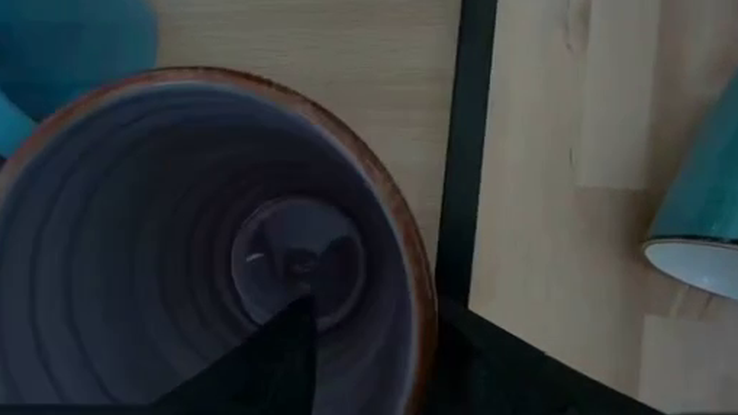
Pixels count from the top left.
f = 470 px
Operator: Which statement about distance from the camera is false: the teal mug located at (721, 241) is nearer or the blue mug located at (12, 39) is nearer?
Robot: The teal mug is nearer.
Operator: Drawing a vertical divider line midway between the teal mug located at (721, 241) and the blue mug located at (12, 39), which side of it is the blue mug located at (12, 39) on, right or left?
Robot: Left.
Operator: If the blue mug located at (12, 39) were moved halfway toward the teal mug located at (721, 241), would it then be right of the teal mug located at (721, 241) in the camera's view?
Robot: No.
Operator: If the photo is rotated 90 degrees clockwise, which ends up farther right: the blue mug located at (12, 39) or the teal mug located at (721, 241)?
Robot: The blue mug.
